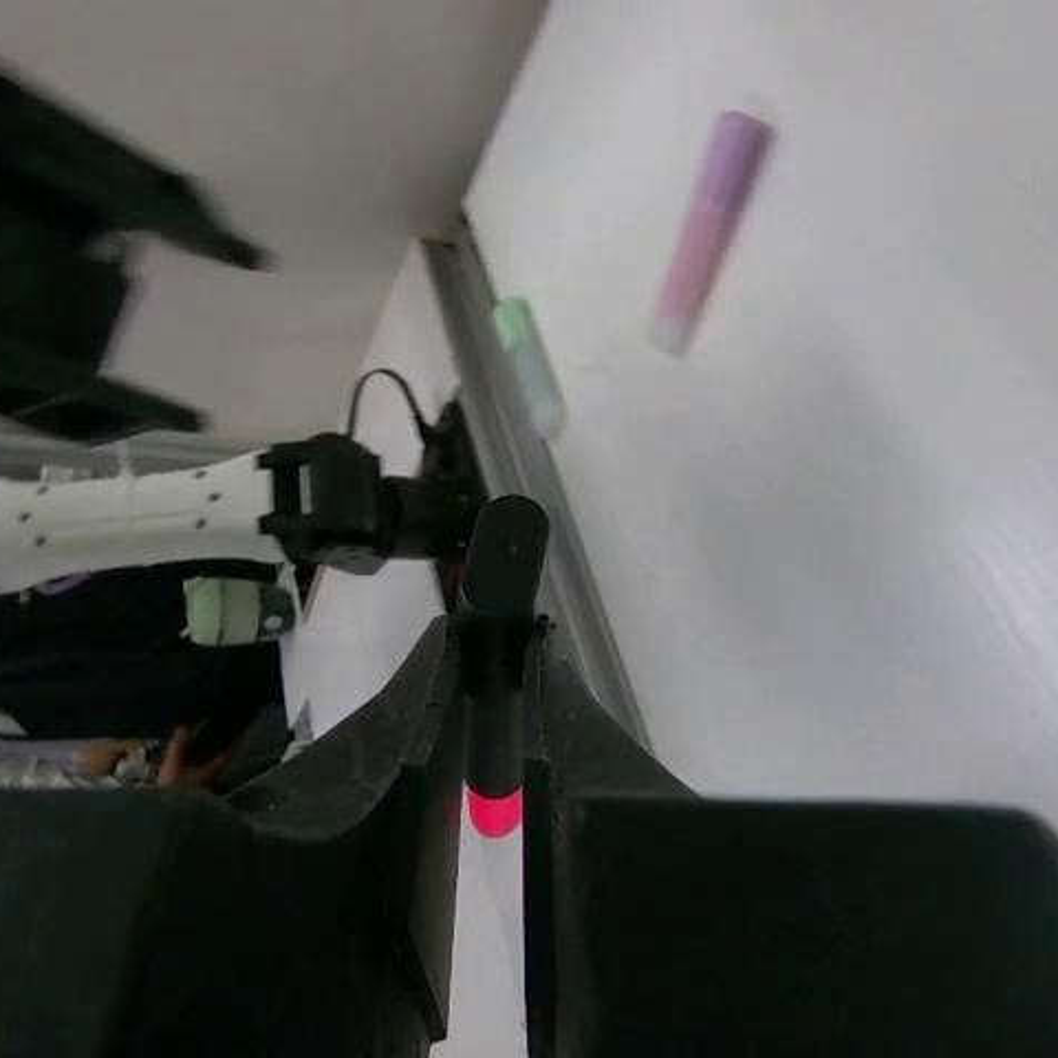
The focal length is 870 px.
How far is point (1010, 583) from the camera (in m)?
0.292
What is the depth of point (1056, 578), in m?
0.279
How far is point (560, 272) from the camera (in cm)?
57.3
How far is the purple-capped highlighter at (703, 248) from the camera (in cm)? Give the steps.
True size ≈ 11.8 cm
Opposite edges: (669, 351), (748, 114)
Apparent size = √((748 - 669)² + (351 - 114)²) = 250 px
Distance = focal length × true size / apparent size = 870 × 11.8 / 250 = 41.1 cm
